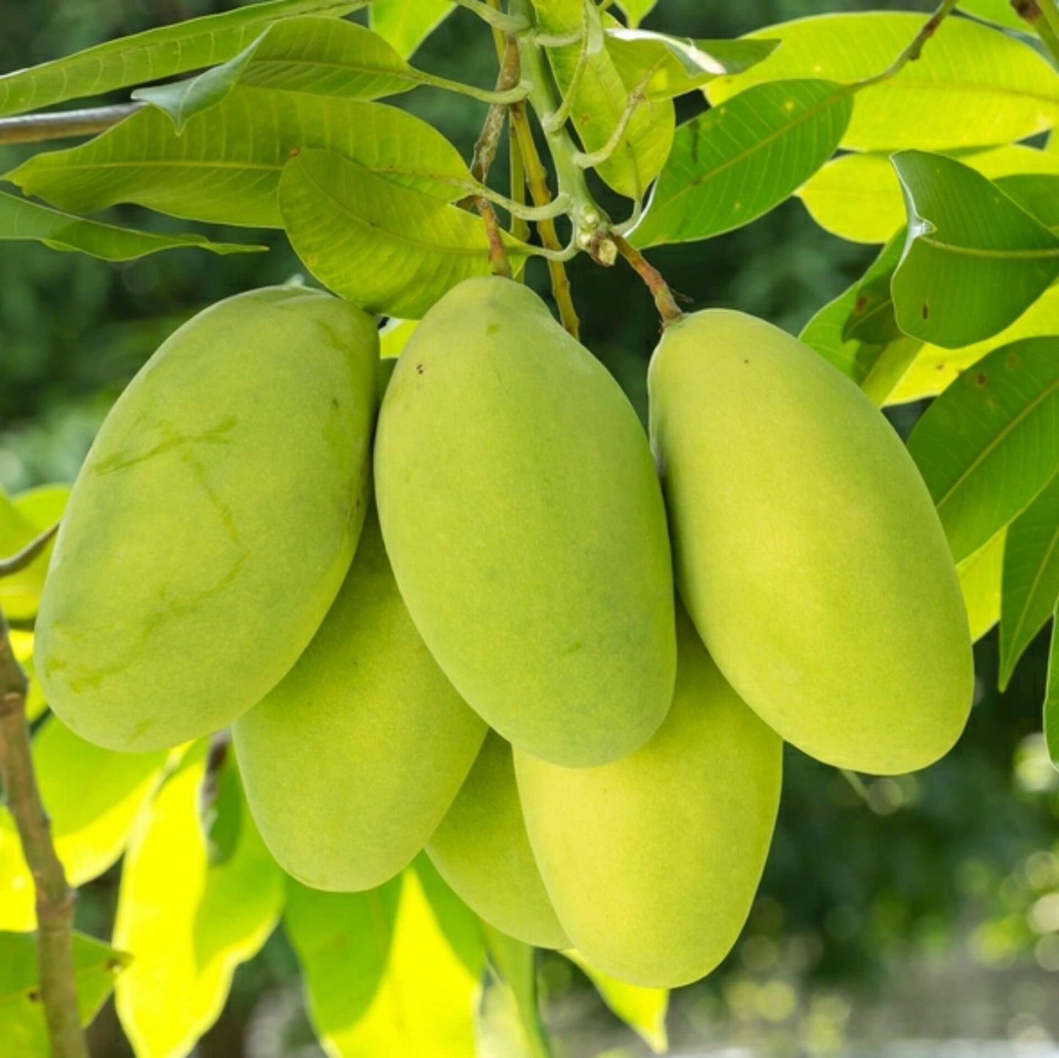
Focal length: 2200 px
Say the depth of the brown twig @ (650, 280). About 65.7cm
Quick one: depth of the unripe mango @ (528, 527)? About 57.7cm
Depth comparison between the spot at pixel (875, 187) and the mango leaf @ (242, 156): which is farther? The spot at pixel (875, 187)
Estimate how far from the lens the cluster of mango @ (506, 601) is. About 57.6cm
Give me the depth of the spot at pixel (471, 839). About 67.5cm
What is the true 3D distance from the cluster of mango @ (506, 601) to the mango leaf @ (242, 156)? About 17.5cm
